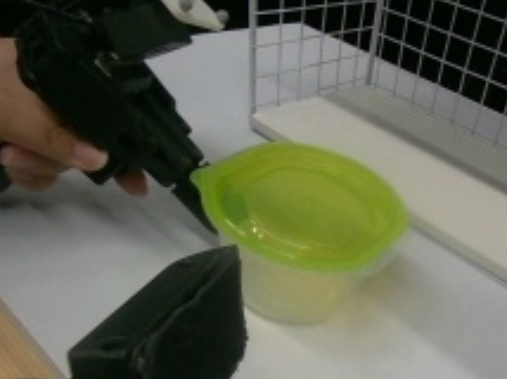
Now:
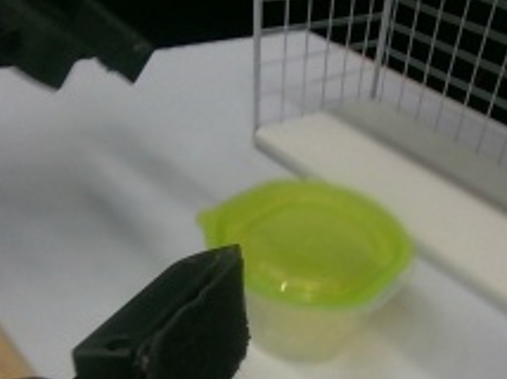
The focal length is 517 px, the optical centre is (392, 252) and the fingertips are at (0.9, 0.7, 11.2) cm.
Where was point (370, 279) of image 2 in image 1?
[364, 246]
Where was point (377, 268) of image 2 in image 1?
[372, 236]
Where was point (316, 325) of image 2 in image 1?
[309, 289]
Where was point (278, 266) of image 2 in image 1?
[274, 230]
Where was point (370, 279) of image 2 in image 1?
[364, 246]
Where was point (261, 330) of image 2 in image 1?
[255, 294]
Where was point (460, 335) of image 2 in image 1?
[456, 301]
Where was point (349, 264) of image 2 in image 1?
[344, 230]
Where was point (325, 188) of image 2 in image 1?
[323, 154]
